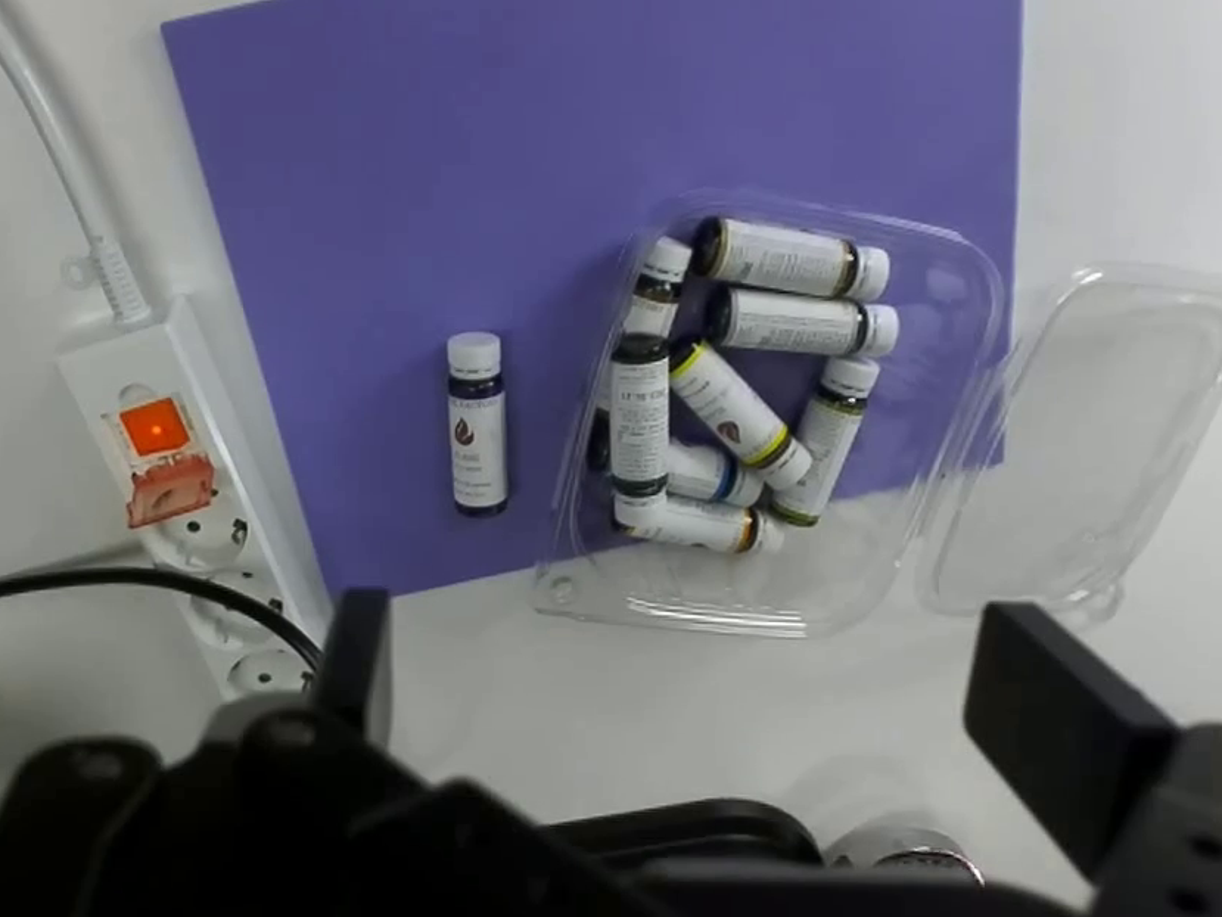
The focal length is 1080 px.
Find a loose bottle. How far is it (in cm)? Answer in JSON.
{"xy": [481, 422], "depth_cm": 45.0}
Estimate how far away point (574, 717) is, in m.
0.560
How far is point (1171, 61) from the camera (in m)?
0.441
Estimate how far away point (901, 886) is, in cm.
9.6
